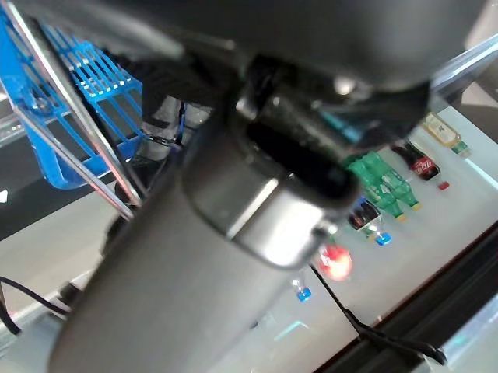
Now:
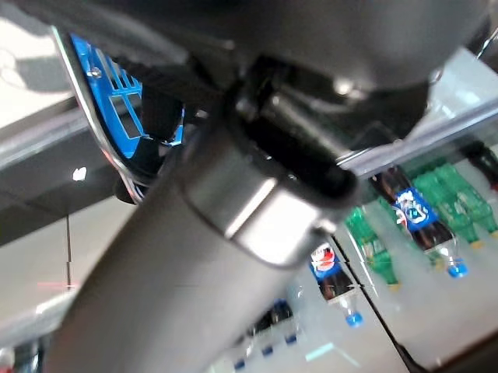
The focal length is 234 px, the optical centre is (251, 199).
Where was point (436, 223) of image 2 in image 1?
[363, 204]
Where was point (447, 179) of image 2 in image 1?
[372, 165]
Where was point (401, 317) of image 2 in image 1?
[347, 286]
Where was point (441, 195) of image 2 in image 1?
[369, 179]
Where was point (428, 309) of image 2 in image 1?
[367, 276]
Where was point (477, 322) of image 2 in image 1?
[406, 282]
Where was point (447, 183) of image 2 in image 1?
[373, 168]
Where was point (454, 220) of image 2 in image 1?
[382, 199]
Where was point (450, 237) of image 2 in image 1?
[375, 215]
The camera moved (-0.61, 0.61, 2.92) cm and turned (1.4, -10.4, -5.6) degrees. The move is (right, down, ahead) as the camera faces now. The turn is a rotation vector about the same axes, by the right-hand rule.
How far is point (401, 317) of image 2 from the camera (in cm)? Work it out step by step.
Same point in image 1: (347, 286)
Lens distortion: small
With the camera's turn undone = (347, 286) rotated by (-1.4, 10.4, 5.6) degrees = (392, 313)
Shift in x = 392 − 401 = -9 px, too small to triangulate
Estimated depth ≈ 55.8 cm
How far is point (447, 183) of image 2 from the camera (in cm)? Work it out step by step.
Same point in image 1: (373, 168)
Lens distortion: small
With the camera's turn undone = (373, 168) rotated by (-1.4, 10.4, 5.6) degrees = (436, 186)
Shift in x = 436 − 447 = -11 px
Pixels from centre = 436 − 251 = 185 px
Depth = (focal length × move right − pixels from centre × move ahead) / shift = (234 × (-0.61) − 185 × 2.92) / (-11) = (-142.74 − 540.2) / (-11) = -682.94 / (-11) = 62.1 cm
